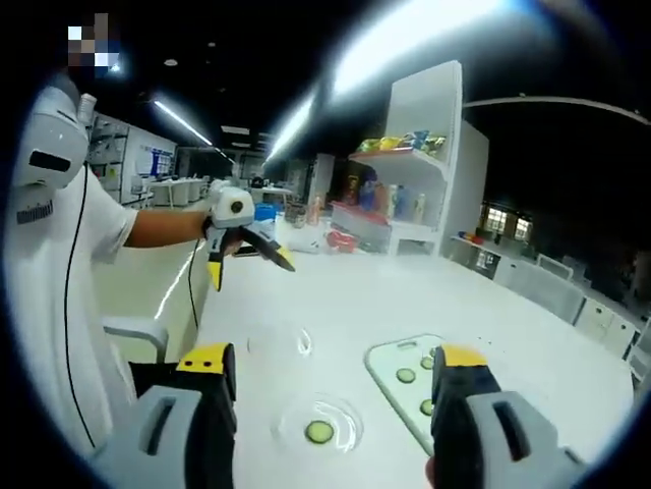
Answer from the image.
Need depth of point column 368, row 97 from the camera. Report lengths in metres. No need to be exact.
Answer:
3.07 m.
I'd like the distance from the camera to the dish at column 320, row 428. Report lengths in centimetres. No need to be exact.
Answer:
Roughly 18 cm.
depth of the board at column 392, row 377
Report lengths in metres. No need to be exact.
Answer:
Maybe 0.28 m.
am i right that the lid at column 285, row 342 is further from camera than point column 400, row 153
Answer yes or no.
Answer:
no
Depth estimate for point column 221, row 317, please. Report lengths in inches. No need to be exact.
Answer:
Approximately 14 in.
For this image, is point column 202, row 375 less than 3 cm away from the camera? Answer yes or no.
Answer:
no
